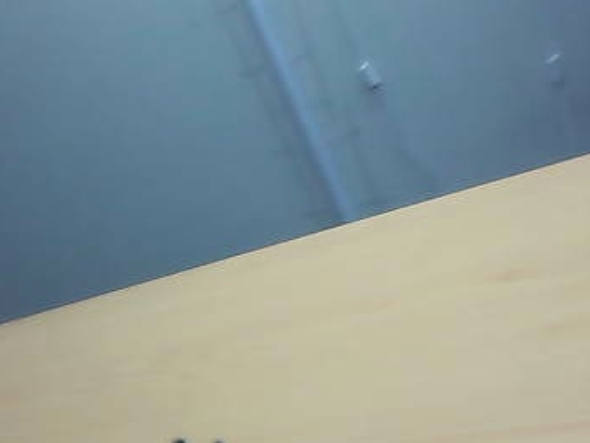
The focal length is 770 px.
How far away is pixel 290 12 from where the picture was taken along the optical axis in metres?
2.03

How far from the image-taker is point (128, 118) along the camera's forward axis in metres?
2.16

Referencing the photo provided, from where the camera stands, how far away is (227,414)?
56.1 cm

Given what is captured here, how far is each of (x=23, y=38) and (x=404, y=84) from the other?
105.1 cm

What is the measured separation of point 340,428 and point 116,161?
1.83m

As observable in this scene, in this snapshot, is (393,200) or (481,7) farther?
(393,200)

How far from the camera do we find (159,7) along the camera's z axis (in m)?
2.04

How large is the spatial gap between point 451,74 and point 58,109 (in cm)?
108.9

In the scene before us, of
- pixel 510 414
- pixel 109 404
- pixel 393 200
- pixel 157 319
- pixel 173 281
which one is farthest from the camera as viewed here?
pixel 393 200

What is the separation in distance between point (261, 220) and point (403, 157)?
0.45m

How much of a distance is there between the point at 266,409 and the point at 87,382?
23.7 cm

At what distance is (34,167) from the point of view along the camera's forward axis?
222.6 centimetres

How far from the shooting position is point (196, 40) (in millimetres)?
2072

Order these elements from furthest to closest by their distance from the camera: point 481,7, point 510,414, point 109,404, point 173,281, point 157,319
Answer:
point 481,7 > point 173,281 > point 157,319 > point 109,404 > point 510,414

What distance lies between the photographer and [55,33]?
2.08m

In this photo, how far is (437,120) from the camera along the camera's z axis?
2.12 meters

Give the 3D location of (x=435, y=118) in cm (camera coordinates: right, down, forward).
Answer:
(38.4, -28.2, 211.5)

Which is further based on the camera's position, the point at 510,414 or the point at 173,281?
the point at 173,281

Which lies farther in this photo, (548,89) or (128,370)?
(548,89)

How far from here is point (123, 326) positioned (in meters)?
0.81

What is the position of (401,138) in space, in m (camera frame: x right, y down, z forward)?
(0.297, -0.231, 2.156)

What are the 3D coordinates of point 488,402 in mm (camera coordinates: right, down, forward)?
(111, 104, 456)

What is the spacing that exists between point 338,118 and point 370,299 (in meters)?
1.56
